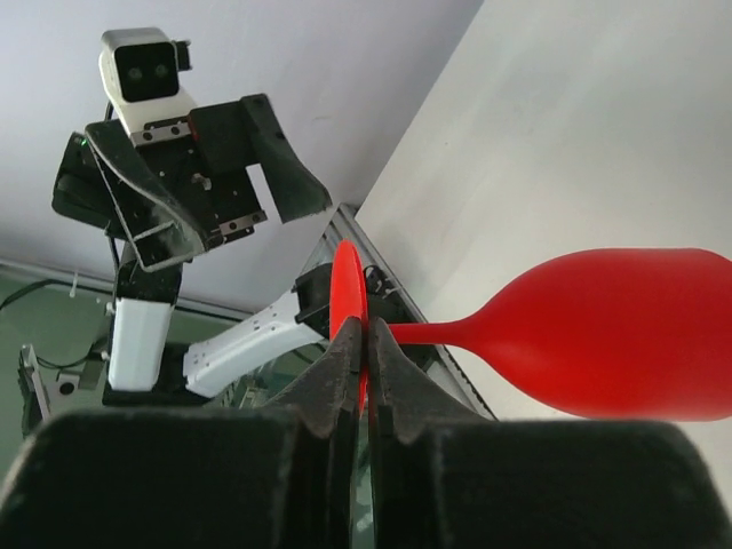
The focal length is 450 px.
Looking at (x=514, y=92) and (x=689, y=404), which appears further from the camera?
(x=514, y=92)

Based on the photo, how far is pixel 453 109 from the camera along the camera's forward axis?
0.66m

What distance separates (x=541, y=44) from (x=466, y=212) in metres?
0.23

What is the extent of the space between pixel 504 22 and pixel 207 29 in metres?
0.42

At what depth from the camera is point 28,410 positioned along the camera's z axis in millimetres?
647

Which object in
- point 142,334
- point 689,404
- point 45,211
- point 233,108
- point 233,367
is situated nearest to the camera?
point 689,404

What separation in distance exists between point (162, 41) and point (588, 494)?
14.16 inches

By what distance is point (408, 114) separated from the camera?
2.635 ft

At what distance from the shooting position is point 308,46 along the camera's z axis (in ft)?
2.23

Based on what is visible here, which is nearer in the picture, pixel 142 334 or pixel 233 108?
pixel 233 108

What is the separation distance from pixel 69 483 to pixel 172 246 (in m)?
0.28

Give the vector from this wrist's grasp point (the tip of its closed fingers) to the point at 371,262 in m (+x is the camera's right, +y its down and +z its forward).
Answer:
(0.004, -0.036, 0.569)

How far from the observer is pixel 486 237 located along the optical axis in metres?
0.54

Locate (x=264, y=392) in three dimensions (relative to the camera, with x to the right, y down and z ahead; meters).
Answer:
(-0.220, 0.249, 0.936)

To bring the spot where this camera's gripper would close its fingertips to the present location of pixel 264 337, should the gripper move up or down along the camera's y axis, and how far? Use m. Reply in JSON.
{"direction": "down", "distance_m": 0.063}

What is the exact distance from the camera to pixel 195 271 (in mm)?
839

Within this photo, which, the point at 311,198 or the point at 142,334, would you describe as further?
the point at 142,334

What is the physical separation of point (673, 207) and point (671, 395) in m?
0.29

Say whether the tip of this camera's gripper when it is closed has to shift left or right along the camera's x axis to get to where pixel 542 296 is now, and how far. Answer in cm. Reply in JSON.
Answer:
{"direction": "right", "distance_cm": 6.8}

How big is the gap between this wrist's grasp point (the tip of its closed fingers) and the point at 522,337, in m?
0.06

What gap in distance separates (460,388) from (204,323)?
562mm

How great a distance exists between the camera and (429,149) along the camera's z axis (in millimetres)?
682

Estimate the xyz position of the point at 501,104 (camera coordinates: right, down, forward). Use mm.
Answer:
(172, -222, 581)

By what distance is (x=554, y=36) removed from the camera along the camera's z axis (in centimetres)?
54.0

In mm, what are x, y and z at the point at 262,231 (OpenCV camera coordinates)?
(-201, -80, 838)

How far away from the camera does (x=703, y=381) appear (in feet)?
0.49

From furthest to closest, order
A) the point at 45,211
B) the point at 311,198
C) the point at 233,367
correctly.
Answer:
1. the point at 45,211
2. the point at 233,367
3. the point at 311,198
